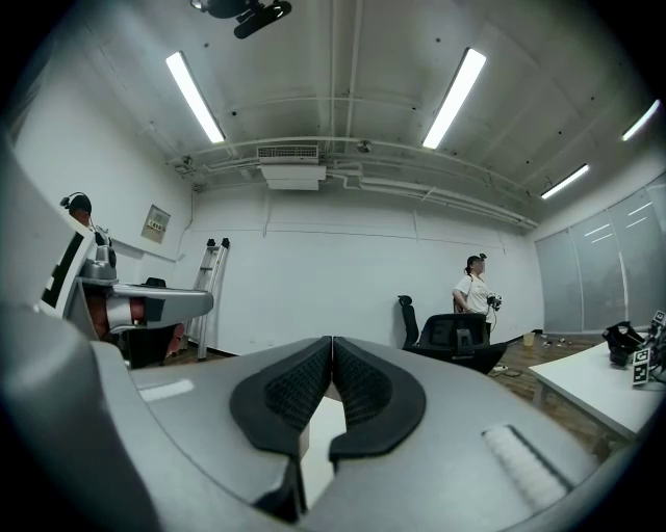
Prompt: Find out if the spot at pixel (352, 258) is farther than 60 feet from the camera
Response: no

Prompt: What is the Euclidean distance between the spot at pixel (390, 189) and the spot at pixel (270, 340) (feet)?
Response: 42.0 feet

Prompt: Tell me the distance between the spot at pixel (211, 193) and the spot at pixel (352, 258). Answer in feet.
Response: 45.5 feet

Prompt: From this vantage point, how far off is the spot at pixel (270, 340) (feet)?
Response: 30.4 feet

Prompt: How far into the scene is the spot at pixel (390, 189), counting from the camera (feet)?
Response: 32.1 feet

Prompt: From this vantage point, how far off is the spot at pixel (365, 286) (feet)?
Response: 33.2 feet

Prompt: How far is the spot at pixel (286, 197) to the spot at pixel (353, 280) (feet)?
Response: 26.7 feet

